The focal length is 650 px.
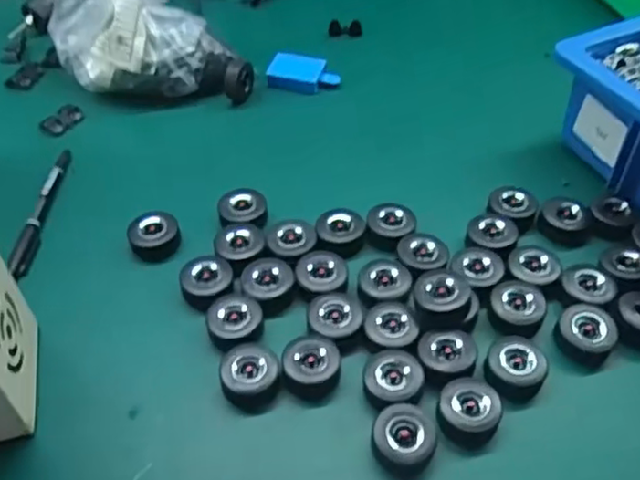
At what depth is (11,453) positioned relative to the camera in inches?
15.23

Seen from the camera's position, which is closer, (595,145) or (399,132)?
(595,145)

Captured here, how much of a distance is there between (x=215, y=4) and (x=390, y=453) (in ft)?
1.775

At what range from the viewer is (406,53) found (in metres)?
0.667

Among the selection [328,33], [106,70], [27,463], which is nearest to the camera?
[27,463]

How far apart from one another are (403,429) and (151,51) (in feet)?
1.321

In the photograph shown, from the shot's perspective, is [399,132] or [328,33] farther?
[328,33]

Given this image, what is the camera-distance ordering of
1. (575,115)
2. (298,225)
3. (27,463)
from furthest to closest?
(575,115), (298,225), (27,463)

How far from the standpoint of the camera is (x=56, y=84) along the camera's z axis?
0.631m

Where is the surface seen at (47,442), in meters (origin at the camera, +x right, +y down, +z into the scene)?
(-0.164, 0.122, 0.392)

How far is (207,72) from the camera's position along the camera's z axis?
60.8cm

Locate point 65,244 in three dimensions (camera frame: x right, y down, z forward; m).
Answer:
(-0.194, 0.003, 0.495)

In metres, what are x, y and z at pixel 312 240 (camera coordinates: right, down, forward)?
(-0.005, 0.000, 0.480)

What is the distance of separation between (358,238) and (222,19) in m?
0.347

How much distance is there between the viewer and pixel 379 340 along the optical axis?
0.422 metres

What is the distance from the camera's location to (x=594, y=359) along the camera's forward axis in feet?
1.405

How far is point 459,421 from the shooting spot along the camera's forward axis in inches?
15.21

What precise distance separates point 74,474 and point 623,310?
360 millimetres

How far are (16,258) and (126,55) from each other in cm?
21.1

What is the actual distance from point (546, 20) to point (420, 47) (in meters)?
0.143

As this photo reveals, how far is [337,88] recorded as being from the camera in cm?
63.2

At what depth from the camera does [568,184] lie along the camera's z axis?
0.532m

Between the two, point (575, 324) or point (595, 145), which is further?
point (595, 145)
